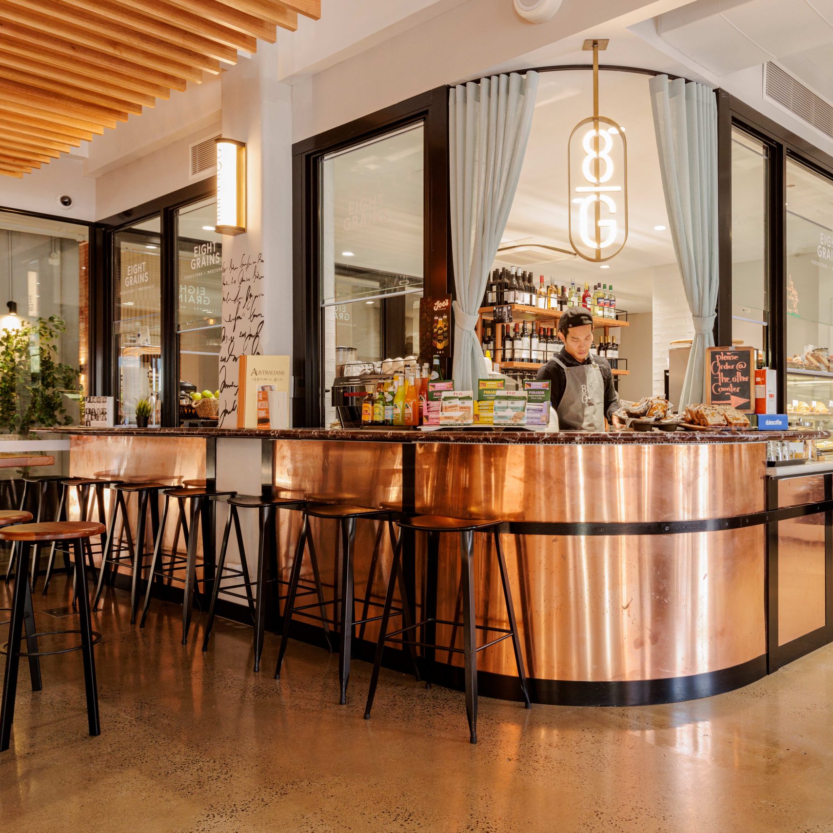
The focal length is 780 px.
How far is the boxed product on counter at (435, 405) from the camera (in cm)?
389.5
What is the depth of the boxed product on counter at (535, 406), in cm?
368.2
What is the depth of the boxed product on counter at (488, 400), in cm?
374.4
